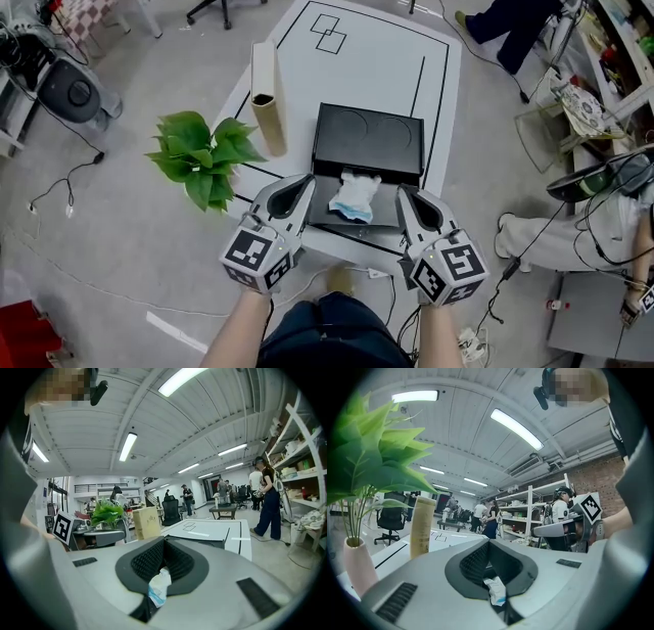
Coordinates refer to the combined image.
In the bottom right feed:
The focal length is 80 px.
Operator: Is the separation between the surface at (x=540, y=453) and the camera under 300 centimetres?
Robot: yes
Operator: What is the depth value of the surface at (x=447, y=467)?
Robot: about 353 centimetres
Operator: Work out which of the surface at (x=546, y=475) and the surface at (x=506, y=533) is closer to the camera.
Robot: the surface at (x=546, y=475)
